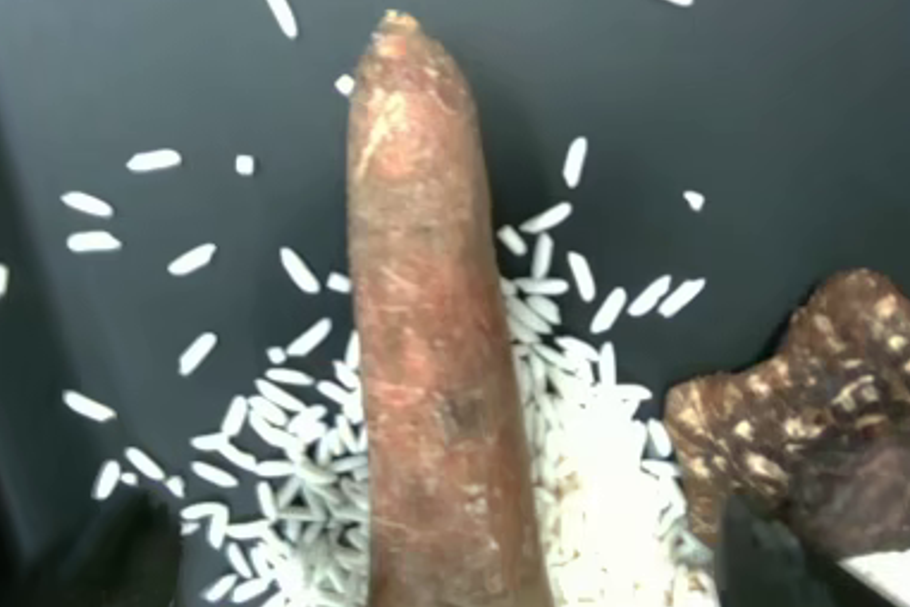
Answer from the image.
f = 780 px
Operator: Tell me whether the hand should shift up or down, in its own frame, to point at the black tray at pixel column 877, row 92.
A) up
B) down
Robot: A
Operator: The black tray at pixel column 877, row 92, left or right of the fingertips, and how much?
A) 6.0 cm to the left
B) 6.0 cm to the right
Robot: B
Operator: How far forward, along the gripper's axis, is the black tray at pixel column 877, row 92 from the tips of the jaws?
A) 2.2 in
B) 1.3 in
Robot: B
